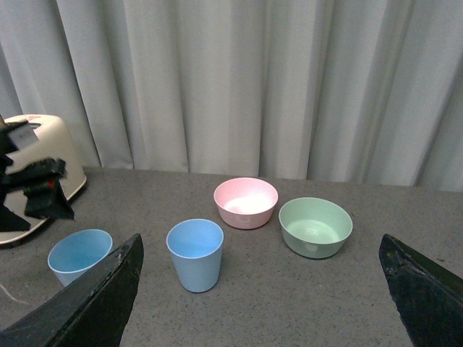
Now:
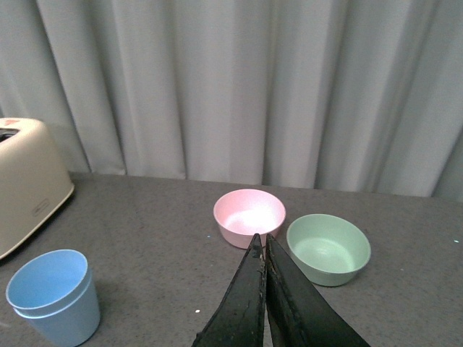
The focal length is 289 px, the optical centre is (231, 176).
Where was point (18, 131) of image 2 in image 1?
[40, 125]
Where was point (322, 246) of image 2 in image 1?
[312, 226]
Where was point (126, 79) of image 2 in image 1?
[135, 79]
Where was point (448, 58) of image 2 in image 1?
[422, 58]
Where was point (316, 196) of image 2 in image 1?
[308, 186]
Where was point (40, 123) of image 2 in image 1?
[58, 118]
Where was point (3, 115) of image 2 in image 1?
[21, 112]
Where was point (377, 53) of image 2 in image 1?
[359, 55]
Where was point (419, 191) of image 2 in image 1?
[404, 181]
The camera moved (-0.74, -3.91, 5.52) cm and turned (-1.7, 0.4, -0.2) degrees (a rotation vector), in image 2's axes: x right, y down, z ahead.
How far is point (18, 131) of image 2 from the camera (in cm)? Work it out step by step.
Same point in image 1: (40, 125)
Lens distortion: small
With the camera's turn undone = (40, 125) rotated by (1.7, -0.4, 0.2) degrees = (36, 115)
Parallax in x = 36 - 18 = 18 px
Pixels from centre = 36 - 231 = -195 px
Depth = (focal length * move right - pixels from centre * move ahead) / parallax = (289 * (-0.74) - (-195) * 5.52) / 18 = (-213.86 - (-1076.4)) / 18 = 862.54 / 18 = 47.9 cm
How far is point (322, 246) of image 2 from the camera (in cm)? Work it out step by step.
Same point in image 1: (312, 226)
Lens distortion: small
With the camera's turn undone = (312, 226) rotated by (1.7, -0.4, 0.2) degrees = (309, 217)
Parallax in y = 217 - 246 = -29 px
Pixels from centre = 217 - 176 = 41 px
Depth = (focal length * move down - pixels from centre * move ahead) / parallax = (289 * (-3.91) - 41 * 5.52) / (-29) = (-1129.99 - 226.32) / (-29) = -1356.31 / (-29) = 46.8 cm
